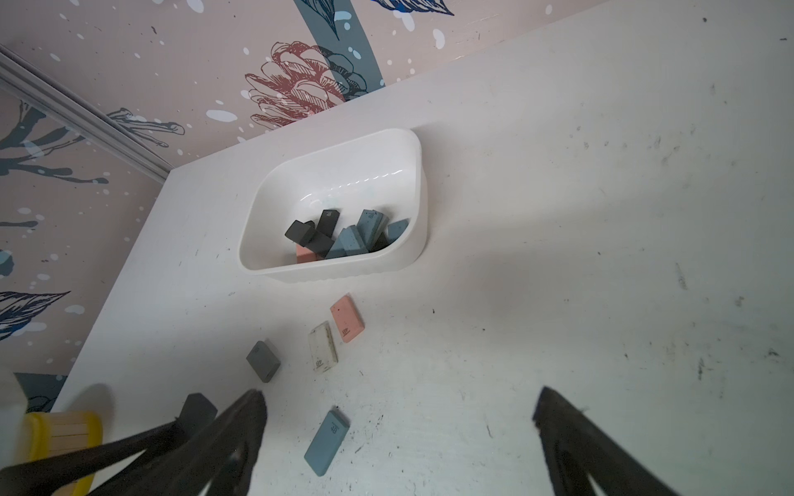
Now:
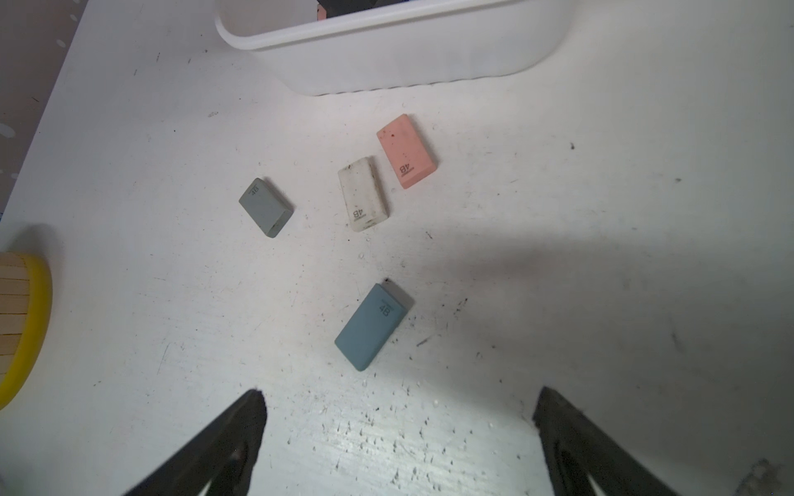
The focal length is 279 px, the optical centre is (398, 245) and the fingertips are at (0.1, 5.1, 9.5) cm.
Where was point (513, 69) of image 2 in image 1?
[400, 267]
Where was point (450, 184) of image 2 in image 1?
[372, 338]
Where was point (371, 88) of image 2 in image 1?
[327, 278]
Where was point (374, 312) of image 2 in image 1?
[327, 431]
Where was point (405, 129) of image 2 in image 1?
[345, 305]
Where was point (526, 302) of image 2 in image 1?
[414, 414]
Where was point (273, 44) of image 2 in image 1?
[271, 273]
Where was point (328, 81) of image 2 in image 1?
[301, 279]
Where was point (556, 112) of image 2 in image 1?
[425, 290]
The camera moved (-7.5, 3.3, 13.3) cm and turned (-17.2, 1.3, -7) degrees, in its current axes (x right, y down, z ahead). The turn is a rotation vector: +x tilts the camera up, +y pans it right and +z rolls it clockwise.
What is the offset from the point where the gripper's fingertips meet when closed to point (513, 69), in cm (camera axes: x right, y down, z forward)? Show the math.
Match in image 1: (400, 267)
Lens distortion: small
Without the rotation = (400, 267) rotated by (17.2, -1.3, 7) degrees = (396, 182)
Disparity in x = 396 - 513 = -117 px
Pixels from centre = 396 - 398 = -2 px
Depth = (focal length * move right - pixels from centre * move ahead) / disparity = (279 * (-7.5) - (-2) * 13.3) / (-117) = (-2092.5 - (-26.6)) / (-117) = -2065.9 / (-117) = 17.7 cm
Right of the camera: about 7.3 cm
Down from the camera: about -10.5 cm
From the fingertips = (right, down, depth) - fingertips = (7.3, -10.5, 17.7) - (0.1, 5.1, 9.5) = (7.2, -15.6, 8.2) cm
If I closed now, would that point be between the fingertips? no
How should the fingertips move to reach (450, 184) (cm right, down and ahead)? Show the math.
Match in image 1: (372, 338)
Lens distortion: small
Without the rotation = (372, 338) rotated by (17.2, -1.3, 7) degrees = (361, 247)
Disparity in x = 361 - 450 = -89 px
Pixels from centre = 361 - 398 = -37 px
Depth = (focal length * move right - pixels from centre * move ahead) / disparity = (279 * (-7.5) - (-37) * 13.3) / (-89) = (-2092.5 - (-492.1)) / (-89) = -1600.4 / (-89) = 18.0 cm
Right of the camera: about 3.4 cm
Down from the camera: about -3.7 cm
From the fingertips = (right, down, depth) - fingertips = (3.4, -3.7, 18.0) - (0.1, 5.1, 9.5) = (3.3, -8.8, 8.5) cm
If I closed now, would that point be between the fingertips? no
